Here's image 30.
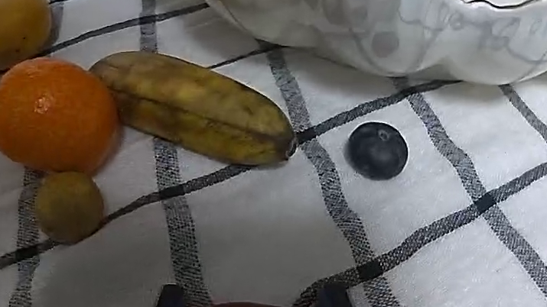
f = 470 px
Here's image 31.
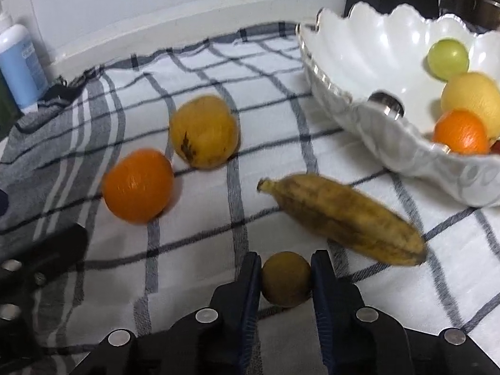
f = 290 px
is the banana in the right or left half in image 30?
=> Left
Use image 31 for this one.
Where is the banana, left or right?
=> Right
